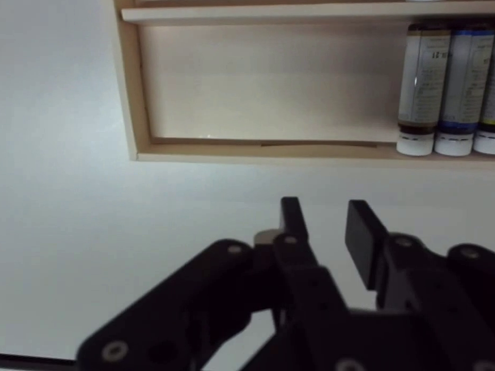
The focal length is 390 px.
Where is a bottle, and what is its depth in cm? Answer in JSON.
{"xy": [429, 37], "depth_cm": 22.3}
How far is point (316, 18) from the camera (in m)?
0.240
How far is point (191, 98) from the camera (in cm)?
27.2
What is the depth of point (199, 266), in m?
0.110
